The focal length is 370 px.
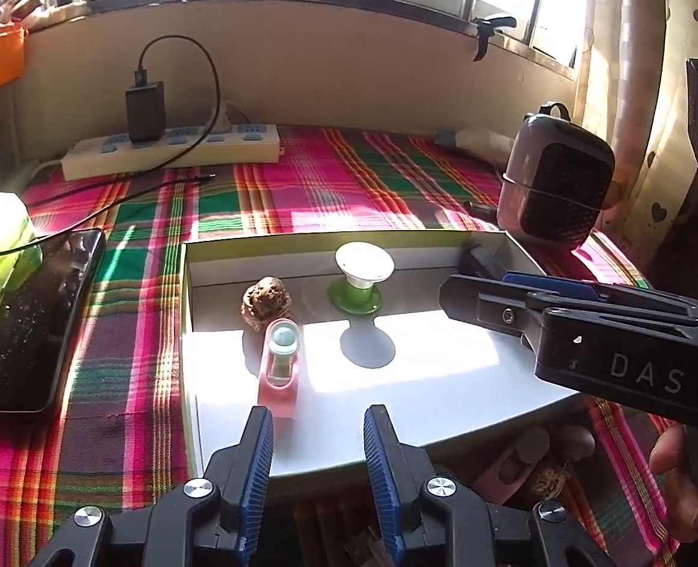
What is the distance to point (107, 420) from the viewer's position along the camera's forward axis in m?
0.145

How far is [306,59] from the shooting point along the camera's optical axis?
0.452 metres

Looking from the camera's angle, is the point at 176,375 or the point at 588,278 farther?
the point at 588,278

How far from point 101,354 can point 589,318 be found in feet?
0.732

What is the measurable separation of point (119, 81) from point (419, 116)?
45.0cm

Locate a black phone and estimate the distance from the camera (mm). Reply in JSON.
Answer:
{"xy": [34, 322], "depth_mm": 165}

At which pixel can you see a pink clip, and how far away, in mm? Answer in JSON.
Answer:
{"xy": [279, 366], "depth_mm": 168}

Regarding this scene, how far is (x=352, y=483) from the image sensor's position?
0.441ft

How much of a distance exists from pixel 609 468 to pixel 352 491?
16.8 centimetres

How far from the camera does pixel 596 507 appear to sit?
150mm

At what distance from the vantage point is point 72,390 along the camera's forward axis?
0.152 m

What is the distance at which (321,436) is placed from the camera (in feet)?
0.534

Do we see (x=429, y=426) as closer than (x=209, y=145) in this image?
Yes

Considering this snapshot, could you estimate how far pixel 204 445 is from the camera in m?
0.146

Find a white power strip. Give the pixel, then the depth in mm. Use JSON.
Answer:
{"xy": [173, 150], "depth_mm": 351}

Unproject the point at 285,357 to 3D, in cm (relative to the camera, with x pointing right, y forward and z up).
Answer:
(-2.9, 17.0, -3.4)

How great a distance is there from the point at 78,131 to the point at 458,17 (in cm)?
59.6

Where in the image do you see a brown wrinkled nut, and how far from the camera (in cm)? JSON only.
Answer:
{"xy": [260, 297], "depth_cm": 18.8}

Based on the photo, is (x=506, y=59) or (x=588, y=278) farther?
(x=506, y=59)

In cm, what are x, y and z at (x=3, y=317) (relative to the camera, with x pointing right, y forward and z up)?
(-21.9, 16.0, -1.5)

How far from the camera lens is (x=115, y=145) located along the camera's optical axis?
1.129ft
